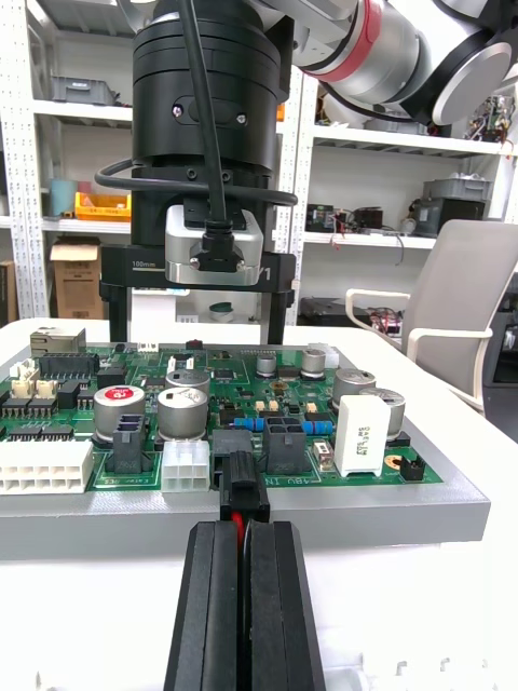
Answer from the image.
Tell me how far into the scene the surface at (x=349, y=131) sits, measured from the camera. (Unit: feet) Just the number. 7.5
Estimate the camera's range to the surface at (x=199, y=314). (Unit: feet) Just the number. 9.1
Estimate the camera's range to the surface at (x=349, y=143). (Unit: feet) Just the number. 7.9
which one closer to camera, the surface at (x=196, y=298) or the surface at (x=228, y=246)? surface at (x=228, y=246)
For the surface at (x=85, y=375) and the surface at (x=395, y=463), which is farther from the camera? surface at (x=85, y=375)
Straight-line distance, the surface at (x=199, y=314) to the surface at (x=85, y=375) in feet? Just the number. 8.5
